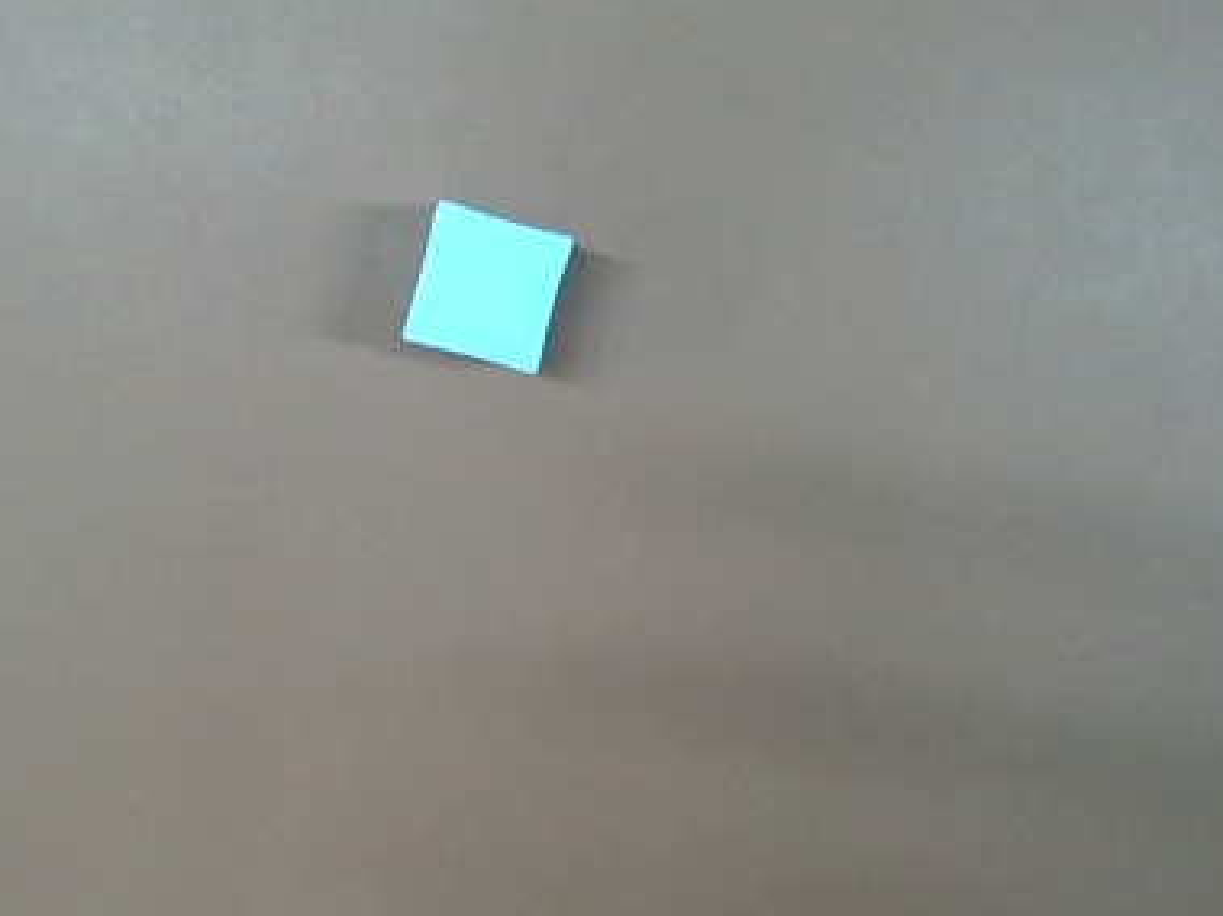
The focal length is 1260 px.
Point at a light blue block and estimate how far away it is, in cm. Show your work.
Position in the image: (485, 295)
Edges: (469, 357), (506, 220)
Apparent size = √((506 − 469)² + (357 − 220)²) = 142 px
True size ≈ 5.8 cm
Depth = focal length × true size ÷ apparent size = 1260 × 5.8 ÷ 142 = 51.5 cm
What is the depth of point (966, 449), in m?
0.601
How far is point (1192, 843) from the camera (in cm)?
65.4
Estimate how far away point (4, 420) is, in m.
0.610
